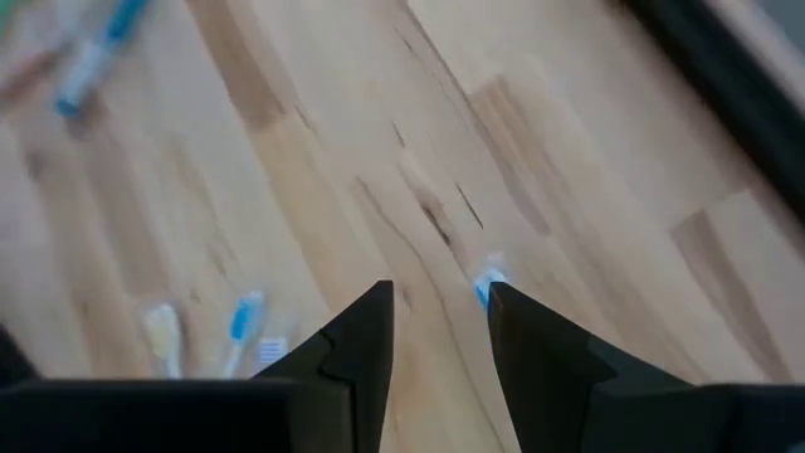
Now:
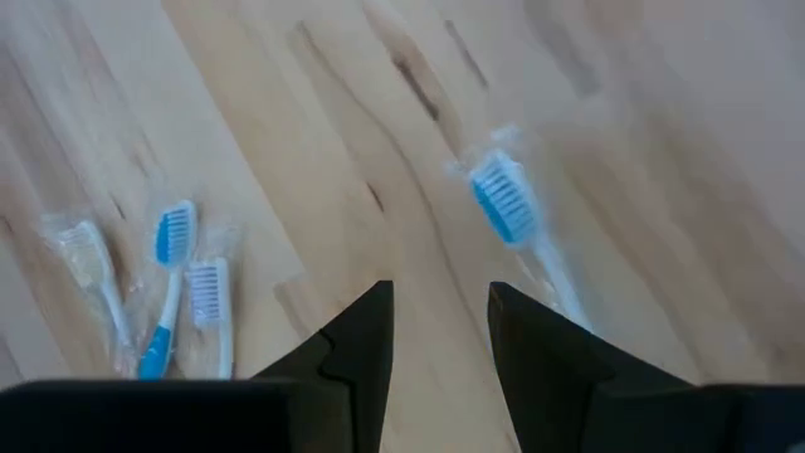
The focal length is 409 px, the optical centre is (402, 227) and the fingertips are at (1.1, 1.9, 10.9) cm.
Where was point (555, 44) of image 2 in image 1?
[523, 203]
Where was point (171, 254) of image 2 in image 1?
[244, 332]
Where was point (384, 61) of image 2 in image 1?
[415, 205]
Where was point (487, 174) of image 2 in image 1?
[484, 282]
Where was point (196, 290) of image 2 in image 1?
[263, 360]
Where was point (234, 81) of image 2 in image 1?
[306, 211]
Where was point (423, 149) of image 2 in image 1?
[439, 264]
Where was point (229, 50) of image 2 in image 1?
[304, 190]
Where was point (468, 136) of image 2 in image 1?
[470, 257]
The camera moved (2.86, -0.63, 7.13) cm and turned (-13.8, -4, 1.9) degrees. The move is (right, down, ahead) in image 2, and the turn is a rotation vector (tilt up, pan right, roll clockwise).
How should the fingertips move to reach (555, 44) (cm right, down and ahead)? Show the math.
In image 1: (523, 203)
Lens distortion: small
With the camera's turn undone = (523, 203) rotated by (13.8, 4, -1.9) degrees = (559, 94)
Disparity in y = 94 - 44 = 50 px
Pixels from centre = 94 - 227 = -133 px
Depth = (focal length * move down - pixels from centre * move ahead) / disparity = (409 * (-0.63) - (-133) * 7.13) / 50 = (-257.67 - (-948.29)) / 50 = 690.62 / 50 = 13.8 cm
Right of the camera = (x - centre x) * depth / focal length = (555 - 402) * 13.8 / 409 = 5.2 cm
Down from the camera = (y - centre y) * depth / focal length = (44 - 227) * 13.8 / 409 = -6.2 cm
From the fingertips = (right, down, depth) - fingertips = (5.2, -6.2, 13.8) - (1.1, 1.9, 10.9) = (4.1, -8.1, 2.9) cm
Between the fingers? no
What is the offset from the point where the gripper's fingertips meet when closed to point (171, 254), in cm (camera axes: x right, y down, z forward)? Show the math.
In image 1: (244, 332)
Lens distortion: small
With the camera's turn undone = (244, 332) rotated by (13.8, 4, -1.9) degrees = (282, 234)
Disparity in x = 282 - 171 = 111 px
Pixels from centre = 282 - 402 = -120 px
Depth = (focal length * move right - pixels from centre * move ahead) / disparity = (409 * 2.86 - (-120) * 7.13) / 111 = (1169.74 - (-855.6)) / 111 = 2025.34 / 111 = 18.2 cm
Right of the camera = (x - centre x) * depth / focal length = (171 - 402) * 18.2 / 409 = -10.3 cm
Down from the camera = (y - centre y) * depth / focal length = (254 - 227) * 18.2 / 409 = 1.2 cm
From the fingertips = (right, down, depth) - fingertips = (-10.3, 1.2, 18.2) - (1.1, 1.9, 10.9) = (-11.4, -0.7, 7.3) cm
Between the fingers? no
